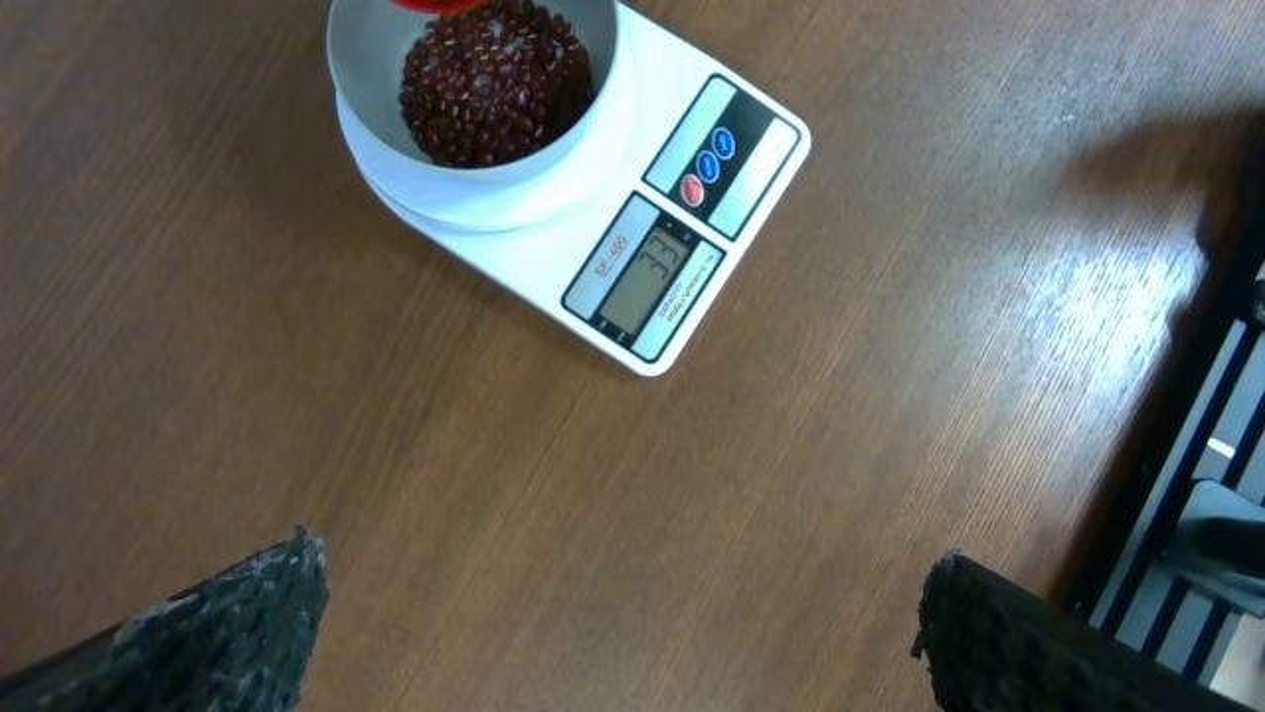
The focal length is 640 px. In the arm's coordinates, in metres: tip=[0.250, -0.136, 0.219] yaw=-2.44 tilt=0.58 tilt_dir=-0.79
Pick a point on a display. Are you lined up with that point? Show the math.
Display: at (657, 264)
Where the gripper would land: (652, 480)
Error right in the picture ≈ 0.002 m
Error up in the picture ≈ 0.106 m
Picture right, in the arm's axes = (cos(yaw), sin(yaw)) = (cos(-2.44), sin(-2.44)) = (-0.764, -0.645)
Picture up, in the arm's axes = (-sin(yaw), cos(yaw)) = (0.645, -0.764)
Move = error right × picture right + error up × picture up = 0.002 × (-0.764, -0.645) + 0.106 × (0.645, -0.764) = (0.067, -0.082) m
Target = tip + move = (0.250, -0.136) + (0.067, -0.082) = (0.317, -0.218) m
Distance to move = √(0.067² + (-0.082)²) = 0.106 m
Lined up (within 0.02 m)? 0.106 ≥ 0.02, so no
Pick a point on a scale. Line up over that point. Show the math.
Scale: at (613, 238)
Where the gripper would land: (652, 480)
Error right in the picture ≈ -0.020 m
Error up in the picture ≈ 0.118 m
Picture right, in the arm's axes = (cos(yaw), sin(yaw)) = (cos(-2.44), sin(-2.44)) = (-0.764, -0.645)
Picture up, in the arm's axes = (-sin(yaw), cos(yaw)) = (0.645, -0.764)
Move = error right × picture right + error up × picture up = -0.020 × (-0.764, -0.645) + 0.118 × (0.645, -0.764) = (0.091, -0.077) m
Target = tip + move = (0.250, -0.136) + (0.091, -0.077) = (0.341, -0.213) m
Distance to move = √(0.091² + (-0.077)²) = 0.119 m
Lined up already (within 0.02 m)? 0.119 ≥ 0.02, so no
